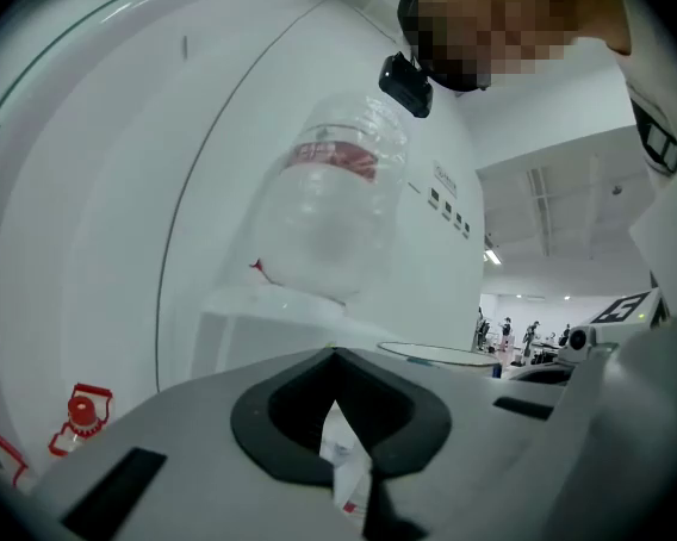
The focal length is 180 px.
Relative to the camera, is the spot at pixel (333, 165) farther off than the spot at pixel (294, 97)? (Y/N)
N
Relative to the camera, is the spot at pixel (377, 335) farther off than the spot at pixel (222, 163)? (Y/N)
N
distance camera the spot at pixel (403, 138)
approximately 32.0 cm
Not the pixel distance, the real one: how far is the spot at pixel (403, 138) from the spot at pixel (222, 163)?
approximately 42.0 cm
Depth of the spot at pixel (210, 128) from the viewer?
approximately 31.3 cm
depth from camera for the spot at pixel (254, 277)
approximately 27.9 cm
